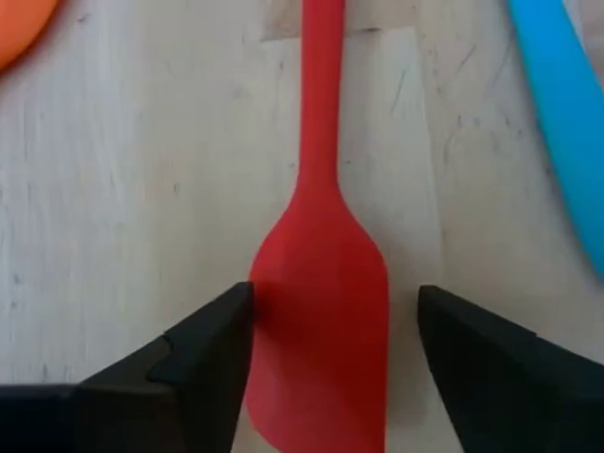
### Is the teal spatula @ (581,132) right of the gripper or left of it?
right

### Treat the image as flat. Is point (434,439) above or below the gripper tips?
below

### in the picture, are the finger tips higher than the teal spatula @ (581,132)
no

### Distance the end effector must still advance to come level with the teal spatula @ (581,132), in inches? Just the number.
0.4

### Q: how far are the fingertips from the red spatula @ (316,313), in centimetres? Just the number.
1.1

